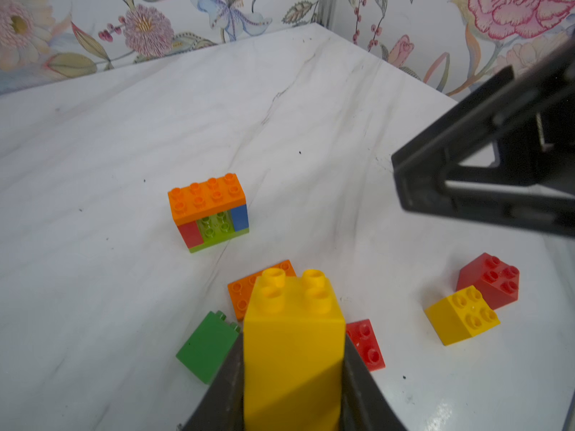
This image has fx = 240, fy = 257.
Comparing the point at [356, 29] with the point at [385, 246], the nearer to the camera is the point at [385, 246].
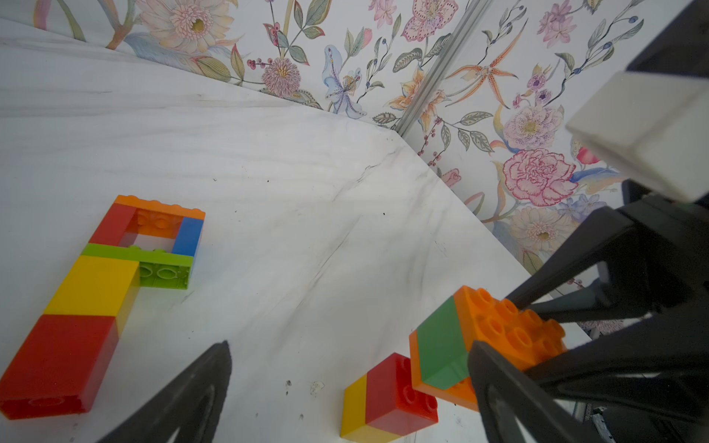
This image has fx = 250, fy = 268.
Comparing the point at [235, 378] with the point at [399, 334], the nearer to the camera is the point at [235, 378].
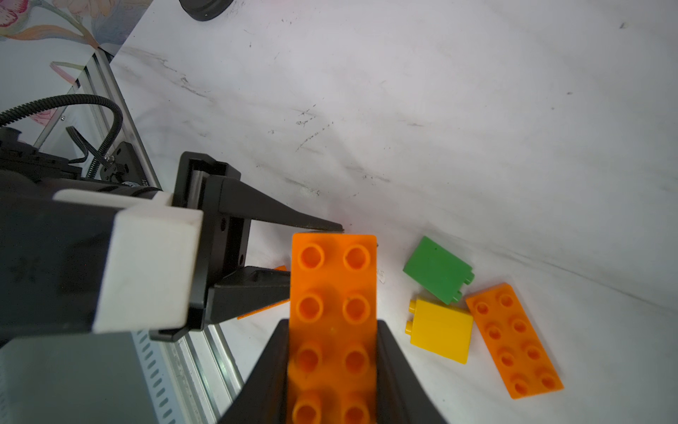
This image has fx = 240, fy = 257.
Comparing the point at [203, 70] with the point at [409, 193], the nearer to the camera is the point at [409, 193].
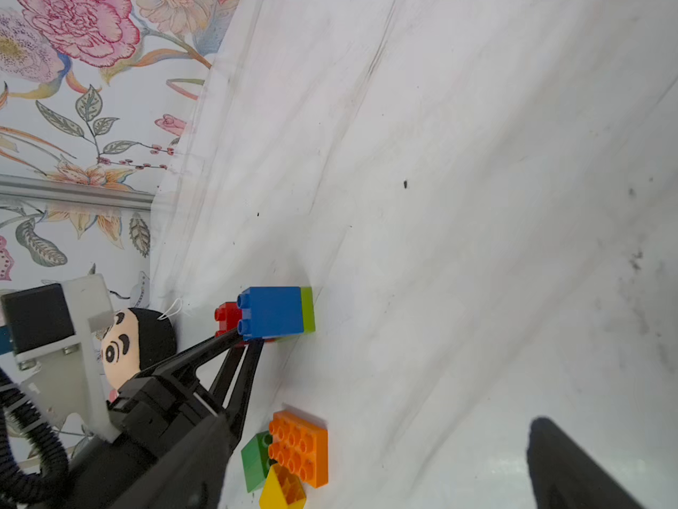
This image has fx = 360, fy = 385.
Comparing the point at [177, 405] with the point at [121, 89], the nearer to the camera is the point at [177, 405].
